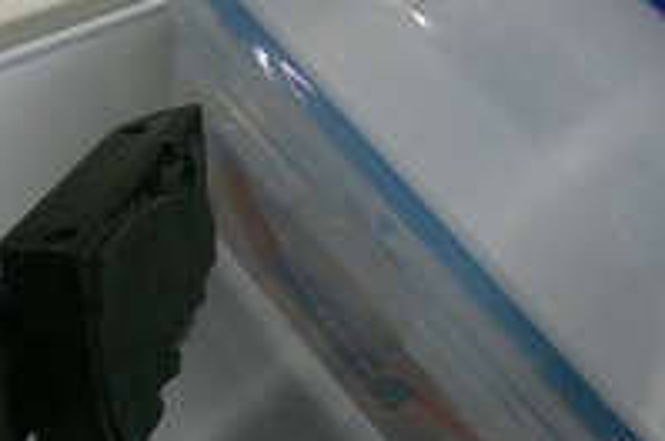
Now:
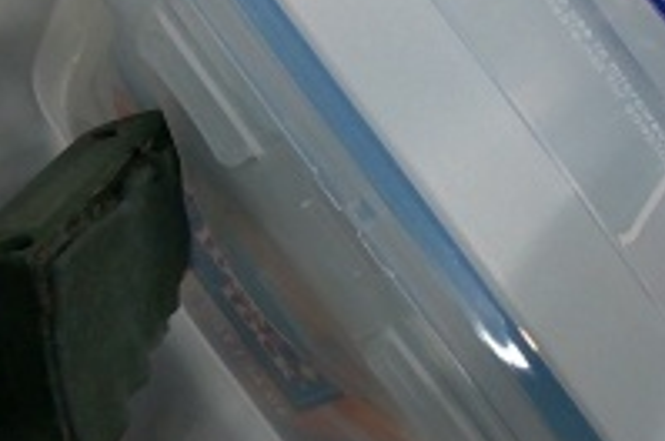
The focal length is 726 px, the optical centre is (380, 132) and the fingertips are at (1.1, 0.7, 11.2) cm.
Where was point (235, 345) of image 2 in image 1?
[334, 357]
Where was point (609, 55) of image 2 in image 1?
[620, 74]
